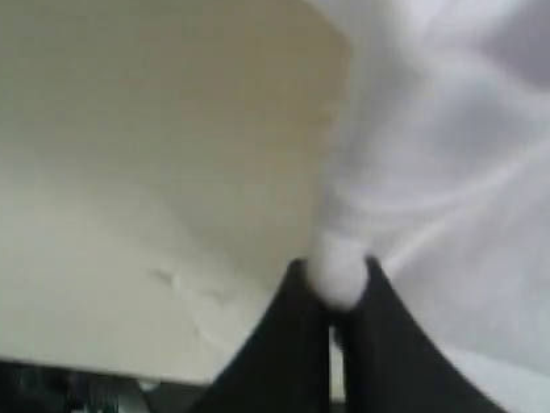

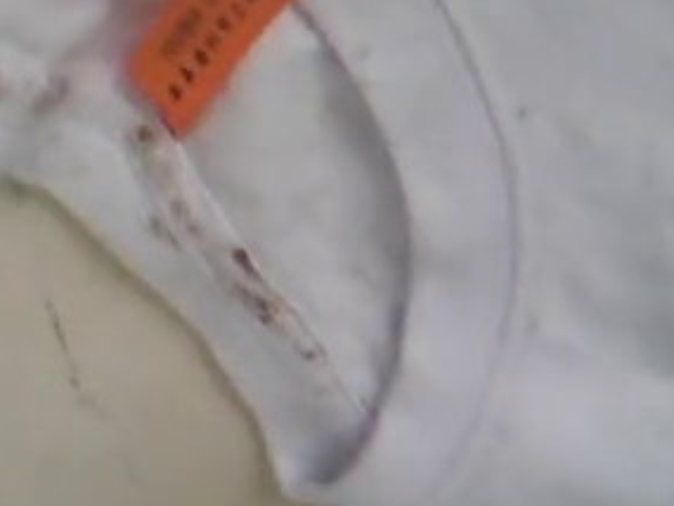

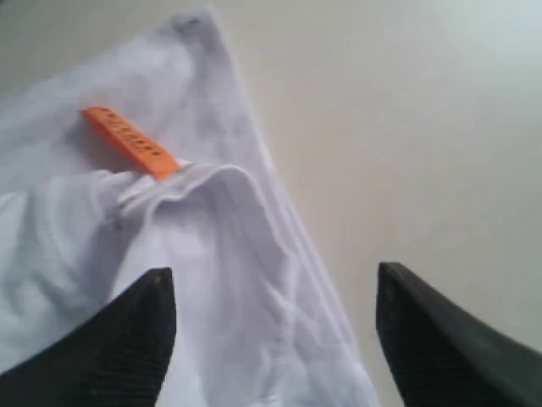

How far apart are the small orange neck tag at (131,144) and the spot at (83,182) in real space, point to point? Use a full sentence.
The actual distance between the small orange neck tag at (131,144) and the spot at (83,182) is close to 3 cm.
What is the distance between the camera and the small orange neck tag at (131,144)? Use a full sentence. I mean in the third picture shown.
In camera coordinates, the small orange neck tag at (131,144) has a depth of 19 cm.
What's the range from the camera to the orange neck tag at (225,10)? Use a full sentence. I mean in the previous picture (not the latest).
From the look of it, the orange neck tag at (225,10) is 18 cm from the camera.
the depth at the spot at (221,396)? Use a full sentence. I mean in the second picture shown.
The distance from the camera to the spot at (221,396) is 23 cm.
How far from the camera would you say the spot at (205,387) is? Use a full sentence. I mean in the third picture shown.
The spot at (205,387) has a depth from the camera of 19 cm.
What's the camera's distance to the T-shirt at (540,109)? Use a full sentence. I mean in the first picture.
The distance between the camera and the T-shirt at (540,109) comes out to 13 cm.
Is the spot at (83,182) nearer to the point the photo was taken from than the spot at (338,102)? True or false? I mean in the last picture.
True.
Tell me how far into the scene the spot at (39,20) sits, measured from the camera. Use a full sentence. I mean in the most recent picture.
From the look of it, the spot at (39,20) is 21 cm from the camera.
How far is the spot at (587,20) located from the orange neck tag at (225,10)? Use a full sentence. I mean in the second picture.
Going straight from the spot at (587,20) to the orange neck tag at (225,10) covers 6 cm.
